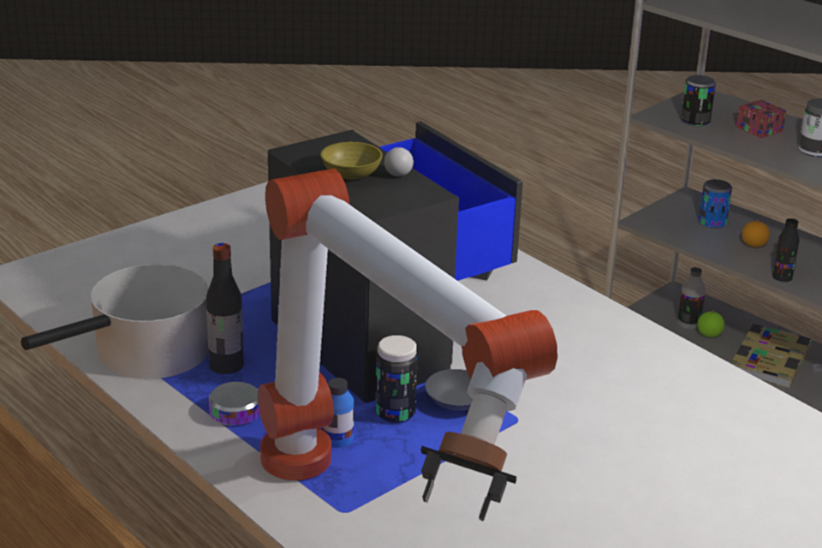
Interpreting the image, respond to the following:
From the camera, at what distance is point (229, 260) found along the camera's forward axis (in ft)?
7.79

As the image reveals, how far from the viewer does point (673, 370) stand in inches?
98.76

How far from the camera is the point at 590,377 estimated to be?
8.143 feet

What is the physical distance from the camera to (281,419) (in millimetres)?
2145

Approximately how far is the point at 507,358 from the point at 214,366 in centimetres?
83.7

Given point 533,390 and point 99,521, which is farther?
point 533,390

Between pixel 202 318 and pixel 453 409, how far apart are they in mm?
461

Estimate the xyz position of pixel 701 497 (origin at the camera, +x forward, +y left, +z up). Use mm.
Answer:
(2193, -445, -343)

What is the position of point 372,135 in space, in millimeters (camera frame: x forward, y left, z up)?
(4943, 134, 477)

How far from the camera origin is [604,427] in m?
2.35

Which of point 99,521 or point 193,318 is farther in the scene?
point 193,318

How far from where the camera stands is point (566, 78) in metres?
5.47

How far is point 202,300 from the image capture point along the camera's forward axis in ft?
8.02

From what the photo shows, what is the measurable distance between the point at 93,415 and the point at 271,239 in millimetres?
1113

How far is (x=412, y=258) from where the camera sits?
1.87m

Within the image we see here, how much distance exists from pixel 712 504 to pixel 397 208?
0.67 m

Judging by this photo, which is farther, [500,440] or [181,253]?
[181,253]

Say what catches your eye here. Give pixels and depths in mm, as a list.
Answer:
- bottle [224, 315]: 2401 mm
